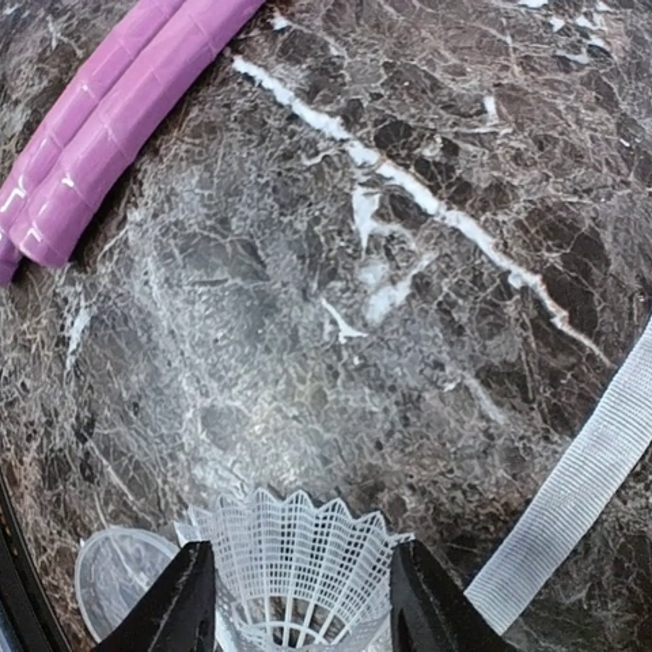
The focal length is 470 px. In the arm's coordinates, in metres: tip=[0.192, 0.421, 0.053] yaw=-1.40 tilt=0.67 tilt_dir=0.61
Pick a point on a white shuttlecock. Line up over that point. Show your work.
White shuttlecock: pixel (303, 569)
Where the gripper would land: (346, 519)
Error right in the image ~ -0.013 m
Error up in the image ~ -0.018 m
Image right, in the arm's axes = (cos(yaw), sin(yaw)) = (cos(-1.40), sin(-1.40)) = (0.170, -0.985)
Image up, in the arm's axes = (-sin(yaw), cos(yaw)) = (0.985, 0.170)
Move = error right * image right + error up * image up = -0.013 * (0.170, -0.985) + (-0.018) * (0.985, 0.170) = (-0.020, 0.010) m
New position = tip + move = (0.192, 0.421) + (-0.020, 0.010) = (0.172, 0.431) m
Distance to move = sqrt((-0.020)**2 + 0.010**2) = 0.022 m
Lined up already (within 0.02 m)? 0.022 >= 0.02, so no
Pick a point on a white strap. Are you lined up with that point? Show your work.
White strap: pixel (607, 447)
Where the gripper would land: (346, 519)
Error right in the image ~ 0.077 m
Error up in the image ~ 0.020 m
Image right, in the arm's axes = (cos(yaw), sin(yaw)) = (cos(-1.40), sin(-1.40)) = (0.170, -0.985)
Image up, in the arm's axes = (-sin(yaw), cos(yaw)) = (0.985, 0.170)
Move = error right * image right + error up * image up = 0.077 * (0.170, -0.985) + 0.020 * (0.985, 0.170) = (0.033, -0.072) m
New position = tip + move = (0.192, 0.421) + (0.033, -0.072) = (0.225, 0.349) m
Distance to move = sqrt(0.033**2 + (-0.072)**2) = 0.079 m
Lined up (within 0.02 m)? 0.079 >= 0.02, so no
